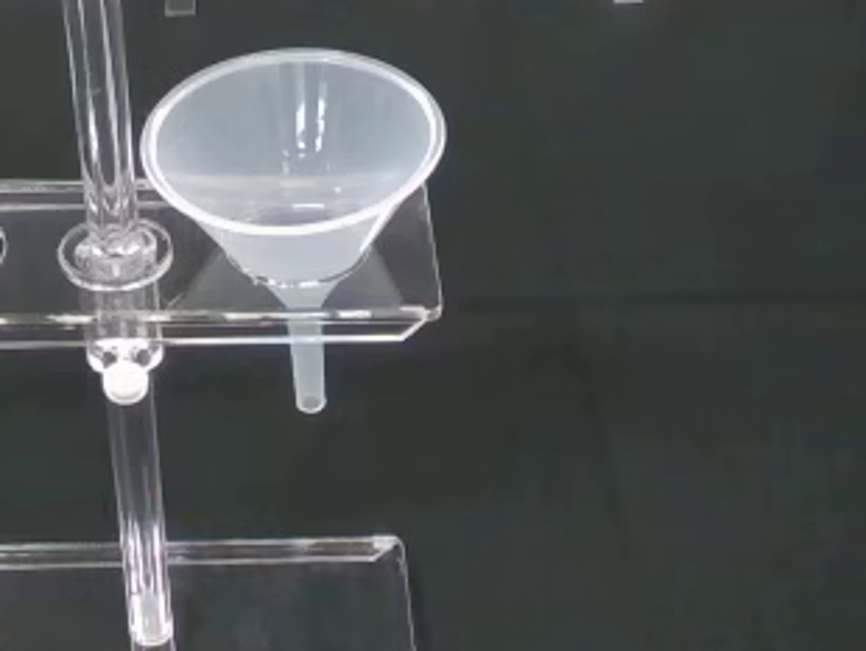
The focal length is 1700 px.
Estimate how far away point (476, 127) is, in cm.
92.4
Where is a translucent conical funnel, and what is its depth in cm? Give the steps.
Position in the image: (294, 169)
Edges: (140, 140), (372, 250)
Size in pixels = sqrt((372 - 140)**2 + (250 - 140)**2) = 257 px
Physical size ~ 7.5 cm
Depth = focal length * physical size / size in pixels = 1700 * 7.5 / 257 = 49.6 cm
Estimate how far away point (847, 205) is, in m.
0.867
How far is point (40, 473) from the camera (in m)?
0.716
